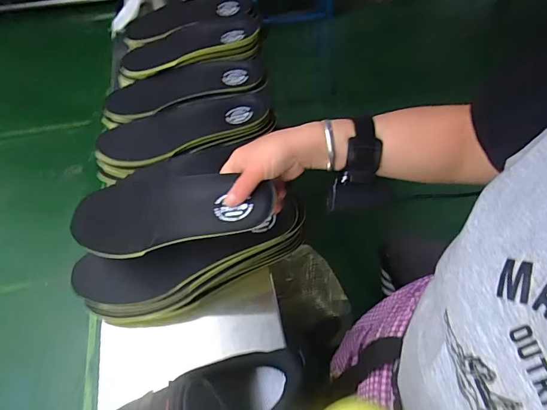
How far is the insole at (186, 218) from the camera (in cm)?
43.9
